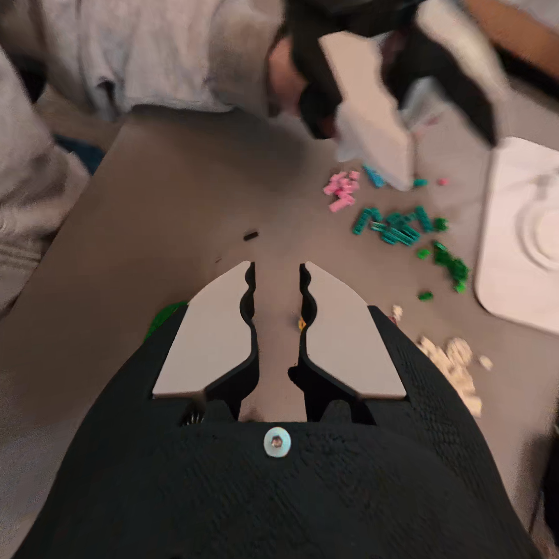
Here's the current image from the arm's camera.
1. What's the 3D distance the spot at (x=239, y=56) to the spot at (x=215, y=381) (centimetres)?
25.6
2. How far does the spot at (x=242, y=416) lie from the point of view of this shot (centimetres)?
23.5
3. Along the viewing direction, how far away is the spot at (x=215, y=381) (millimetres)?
66
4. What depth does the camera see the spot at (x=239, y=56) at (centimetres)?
19.9
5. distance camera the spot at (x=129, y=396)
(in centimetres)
6.2
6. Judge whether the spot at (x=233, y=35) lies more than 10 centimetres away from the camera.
Yes.
